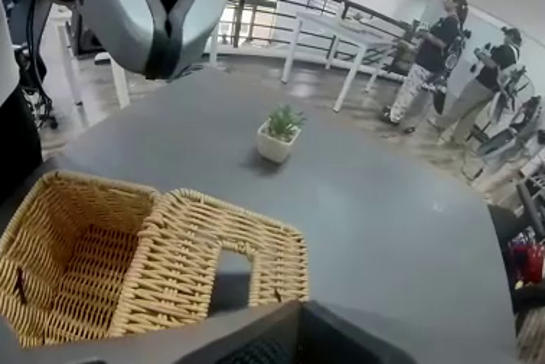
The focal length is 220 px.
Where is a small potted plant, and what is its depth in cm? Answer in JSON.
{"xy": [281, 129], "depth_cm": 30.4}
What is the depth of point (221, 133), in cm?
34.9
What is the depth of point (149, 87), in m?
1.664
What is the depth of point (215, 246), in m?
0.152
